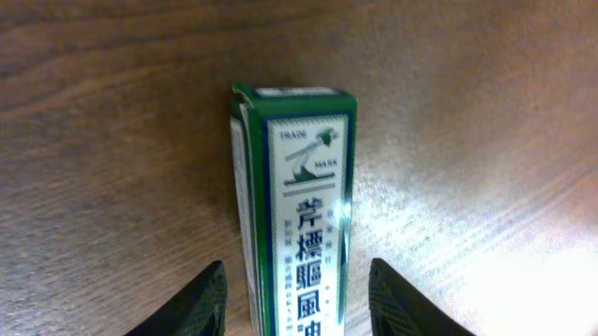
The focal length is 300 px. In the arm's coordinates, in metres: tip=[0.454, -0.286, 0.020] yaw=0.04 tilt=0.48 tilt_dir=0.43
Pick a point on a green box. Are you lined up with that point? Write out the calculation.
Green box: pixel (291, 121)
Spot straight below the gripper: (296, 275)
Error right in the picture ≈ -0.004 m
Error up in the picture ≈ 0.049 m
Picture right, in the arm's axes = (cos(yaw), sin(yaw)) = (cos(0.04), sin(0.04)) = (0.999, 0.040)
Picture up, in the arm's axes = (-sin(yaw), cos(yaw)) = (-0.040, 0.999)
Move = error right * picture right + error up * picture up = -0.004 * (0.999, 0.040) + 0.049 * (-0.040, 0.999) = (-0.006, 0.049) m
Target = tip + move = (0.454, -0.286) + (-0.006, 0.049) = (0.448, -0.237) m
Distance to move = sqrt((-0.006)^2 + 0.049^2) = 0.049 m
Lined up (within 0.02 m)? 0.049 >= 0.02, so no
